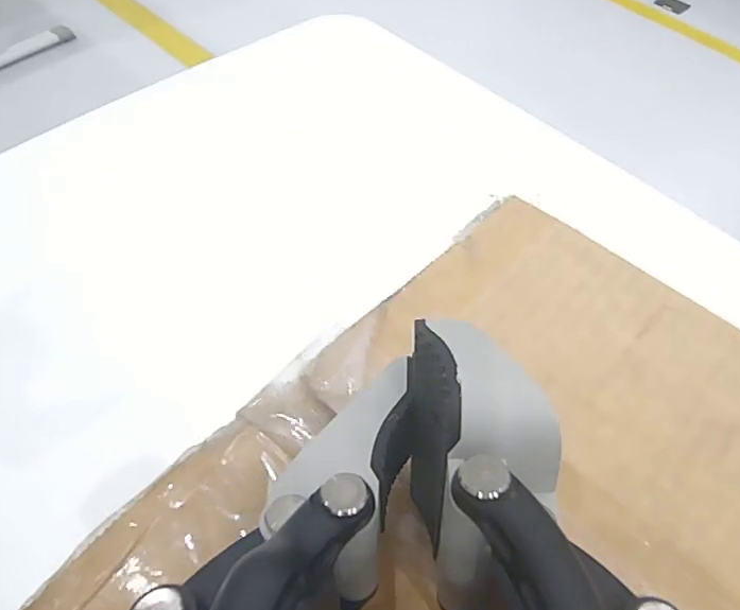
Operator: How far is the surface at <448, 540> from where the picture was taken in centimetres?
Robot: 8.3
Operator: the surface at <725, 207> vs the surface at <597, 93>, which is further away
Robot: surface at <597, 93>
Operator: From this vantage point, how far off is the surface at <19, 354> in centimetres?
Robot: 36.6
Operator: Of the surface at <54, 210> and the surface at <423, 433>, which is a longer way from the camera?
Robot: surface at <54, 210>
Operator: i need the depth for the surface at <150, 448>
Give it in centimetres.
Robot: 32.1
